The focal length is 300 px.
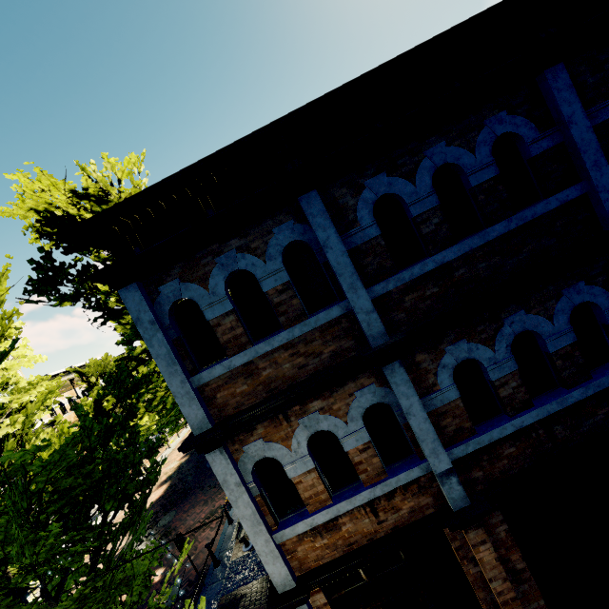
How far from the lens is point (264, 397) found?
476 cm

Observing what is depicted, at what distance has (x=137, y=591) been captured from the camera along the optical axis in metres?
5.59

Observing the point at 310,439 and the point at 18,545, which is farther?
the point at 310,439

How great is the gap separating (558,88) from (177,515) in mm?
21123

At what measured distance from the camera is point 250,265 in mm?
4637

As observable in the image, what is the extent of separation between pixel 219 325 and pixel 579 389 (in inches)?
219

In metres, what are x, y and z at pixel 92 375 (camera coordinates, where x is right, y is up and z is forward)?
(-16.36, -5.48, 23.53)

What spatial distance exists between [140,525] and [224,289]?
388 centimetres

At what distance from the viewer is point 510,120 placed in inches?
177

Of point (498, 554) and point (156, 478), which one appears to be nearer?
point (498, 554)

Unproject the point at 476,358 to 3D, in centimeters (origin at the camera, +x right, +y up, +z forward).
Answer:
(264, -83, 468)

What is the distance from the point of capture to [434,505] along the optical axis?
15.9 ft

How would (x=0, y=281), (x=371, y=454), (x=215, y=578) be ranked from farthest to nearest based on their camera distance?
(x=215, y=578)
(x=0, y=281)
(x=371, y=454)

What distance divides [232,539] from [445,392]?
10684mm

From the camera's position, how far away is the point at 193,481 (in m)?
19.0

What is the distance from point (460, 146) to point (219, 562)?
14379mm

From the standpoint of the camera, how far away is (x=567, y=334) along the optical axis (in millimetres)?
4652

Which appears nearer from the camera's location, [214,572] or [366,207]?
[366,207]

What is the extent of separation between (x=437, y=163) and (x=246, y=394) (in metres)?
4.53

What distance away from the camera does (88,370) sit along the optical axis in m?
23.0

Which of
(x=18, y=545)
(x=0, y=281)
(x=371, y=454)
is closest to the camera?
(x=18, y=545)

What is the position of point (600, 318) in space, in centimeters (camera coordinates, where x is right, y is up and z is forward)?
(460, -21, 473)

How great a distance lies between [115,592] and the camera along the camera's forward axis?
18.3ft
